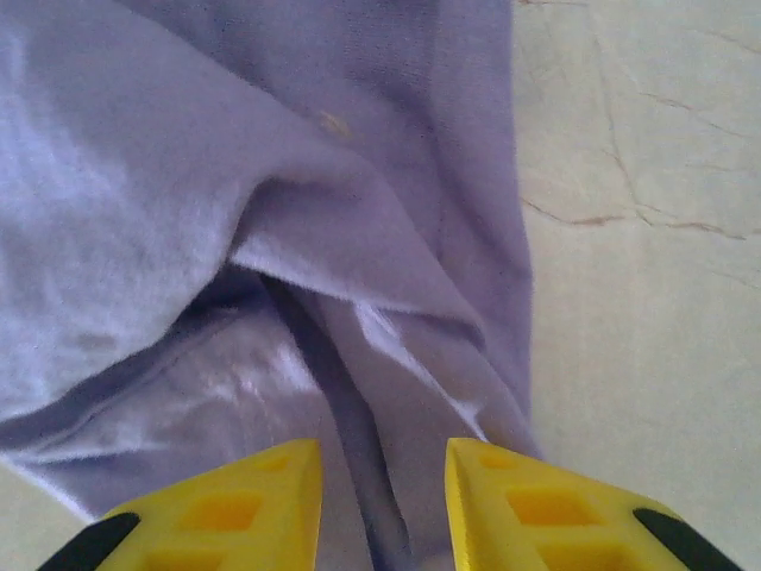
Which ways, and how much each, should the gripper shift so its fingertips land on the t-shirt at (178, 179) in centimeters?
Left by 3.2 centimeters / up by 5.5 centimeters / forward by 0.5 centimeters
